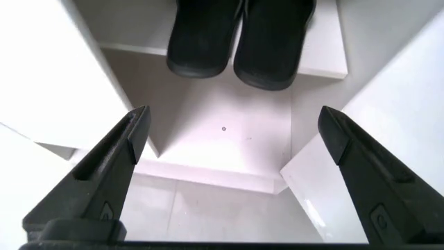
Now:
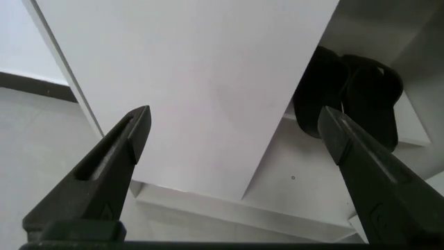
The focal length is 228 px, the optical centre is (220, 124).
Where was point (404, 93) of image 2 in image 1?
[335, 9]
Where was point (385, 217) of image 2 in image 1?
on the gripper
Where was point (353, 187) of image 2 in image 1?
on the gripper
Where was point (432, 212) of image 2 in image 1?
on the gripper
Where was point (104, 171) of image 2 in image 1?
on the gripper
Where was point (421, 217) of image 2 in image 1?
on the gripper
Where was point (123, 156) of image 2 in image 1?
on the gripper
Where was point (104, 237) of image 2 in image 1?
on the gripper
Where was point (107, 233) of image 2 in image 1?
on the gripper
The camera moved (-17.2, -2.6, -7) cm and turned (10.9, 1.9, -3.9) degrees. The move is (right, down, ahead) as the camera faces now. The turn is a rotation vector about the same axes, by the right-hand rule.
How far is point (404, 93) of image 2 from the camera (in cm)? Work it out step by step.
In image 1: (335, 9)
Lens distortion: small
With the camera's turn undone = (335, 9) rotated by (-10.9, -1.9, 3.9) degrees = (324, 67)
Parallax in x = 324 - 404 = -80 px
Pixels from centre = 324 - 220 = 104 px
Depth = (focal length * move right - pixels from centre * move ahead) / parallax = (228 * (-17.2) - 104 * (-7)) / (-80) = (-3921.6 - (-728)) / (-80) = -3193.6 / (-80) = 39.9 cm
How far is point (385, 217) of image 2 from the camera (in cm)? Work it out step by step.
In image 1: it moves with the camera, so can't triangulate
Estimated depth ≈ 7.5 cm
